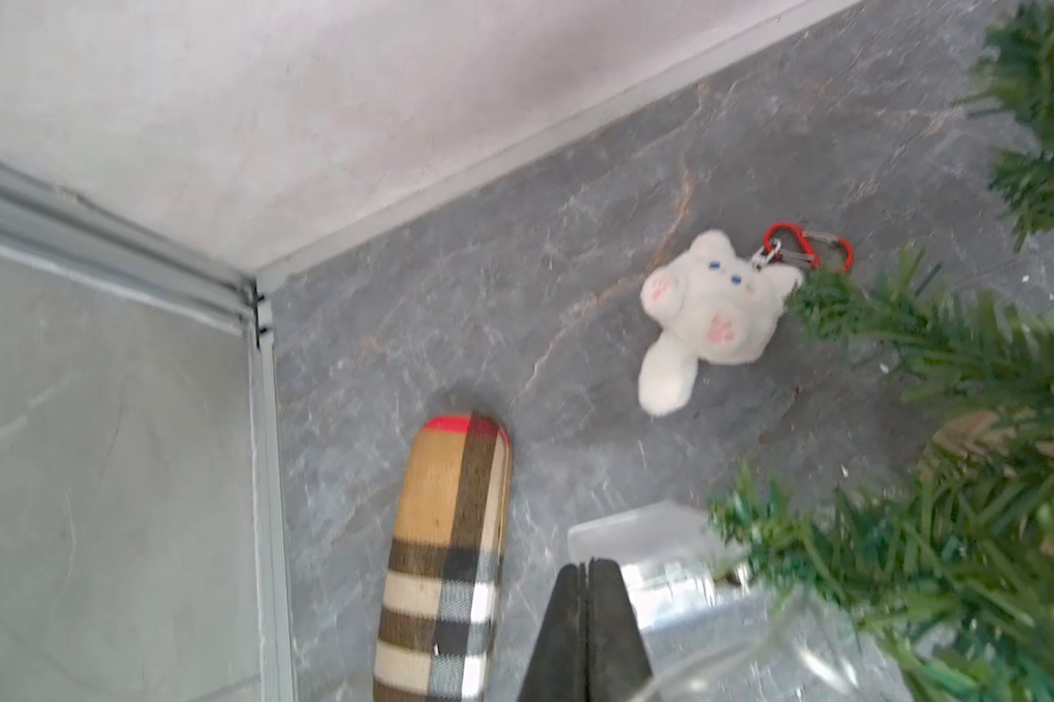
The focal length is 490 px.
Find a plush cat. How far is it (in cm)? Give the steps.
Position in the image: (705, 314)
Opposite edges: (647, 412), (739, 256)
Size in the image = sqrt((739 - 647)^2 + (412 - 256)^2) = 181 px
Real size ≈ 9.9 cm
Distance = focal length * real size / size in the image = 490 * 9.9 / 181 = 26.8 cm
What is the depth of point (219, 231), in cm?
39.8
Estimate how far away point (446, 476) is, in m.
0.283
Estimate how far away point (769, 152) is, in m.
0.326
